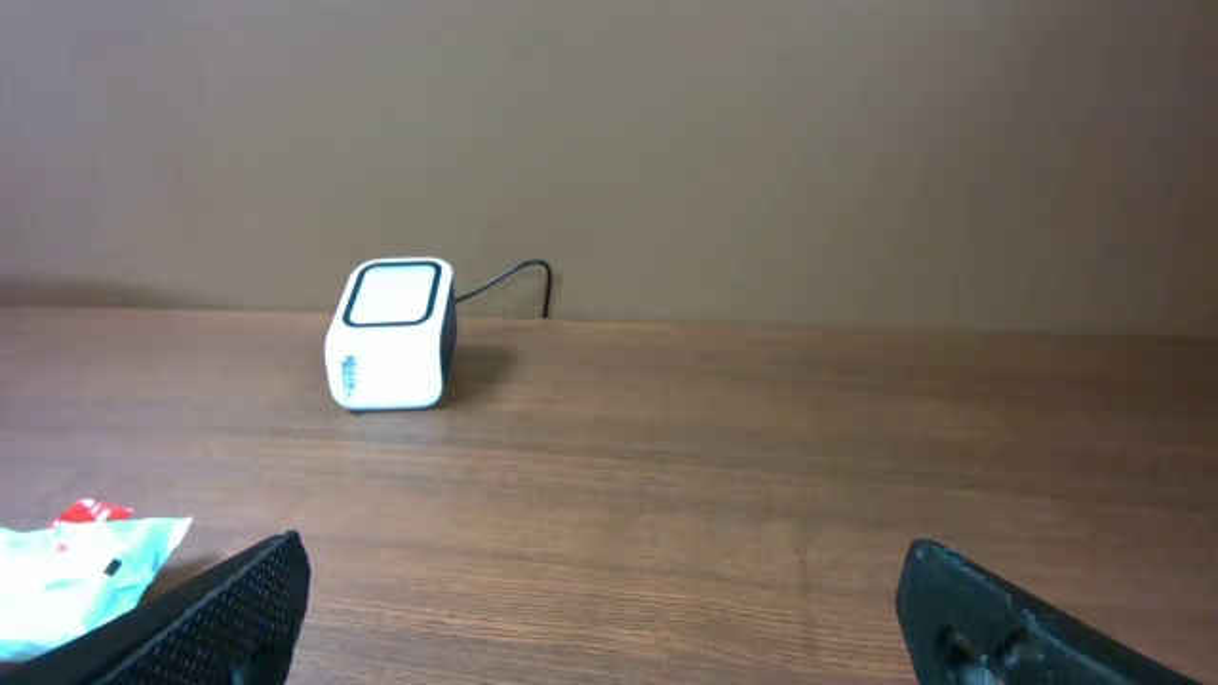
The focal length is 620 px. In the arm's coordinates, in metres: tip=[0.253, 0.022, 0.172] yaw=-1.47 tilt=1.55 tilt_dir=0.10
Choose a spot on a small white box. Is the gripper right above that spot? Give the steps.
Small white box: at (391, 339)
Spot straight below the gripper: below the picture
Gap right in the picture ≈ -0.166 m
Gap up in the picture ≈ 0.354 m
Picture right, in the arm's axes = (cos(yaw), sin(yaw)) = (cos(-1.47), sin(-1.47)) = (0.101, -0.995)
Picture up, in the arm's axes = (-sin(yaw), cos(yaw)) = (0.995, 0.101)
Move = gap right × picture right + gap up × picture up = -0.166 × (0.101, -0.995) + 0.354 × (0.995, 0.101) = (0.335, 0.201) m
New position = tip + move = (0.253, 0.022) + (0.335, 0.201) = (0.588, 0.223) m
Distance to move = √(0.335² + 0.201²) = 0.391 m
Lined up (within 0.02 m)? 0.391 ≥ 0.02, so no
